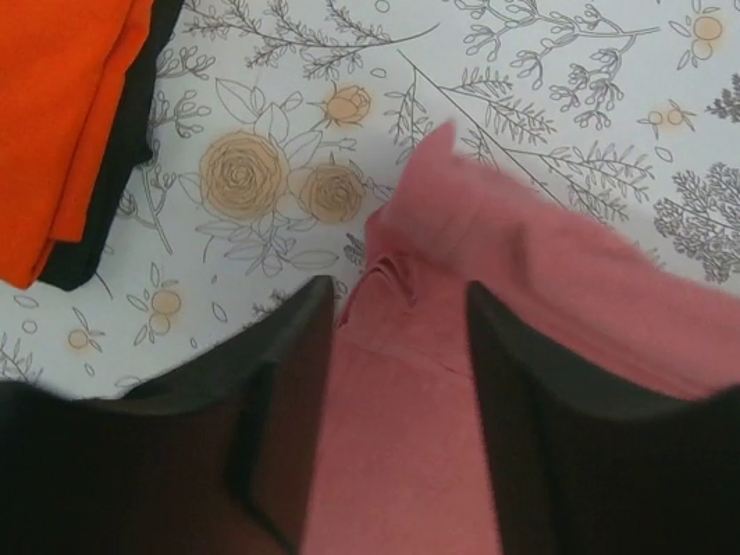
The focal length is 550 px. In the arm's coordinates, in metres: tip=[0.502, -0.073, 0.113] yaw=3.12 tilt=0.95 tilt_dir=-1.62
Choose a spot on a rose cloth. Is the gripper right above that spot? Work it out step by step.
Rose cloth: pixel (401, 486)
Where the gripper would land: (390, 282)
Error right in the image ≈ 0.006 m
Error up in the image ≈ -0.089 m
Image right, in the arm's axes = (cos(yaw), sin(yaw)) = (cos(3.12), sin(3.12)) = (-1.000, 0.022)
Image up, in the arm's axes = (-sin(yaw), cos(yaw)) = (-0.022, -1.000)
Move = error right × image right + error up × image up = 0.006 × (-1.000, 0.022) + (-0.089) × (-0.022, -1.000) = (-0.004, 0.089) m
New position = tip + move = (0.502, -0.073) + (-0.004, 0.089) = (0.498, 0.016) m
Length of the move = √((-0.004)² + 0.089²) = 0.089 m
Lined up (within 0.02 m)? 0.089 ≥ 0.02, so no
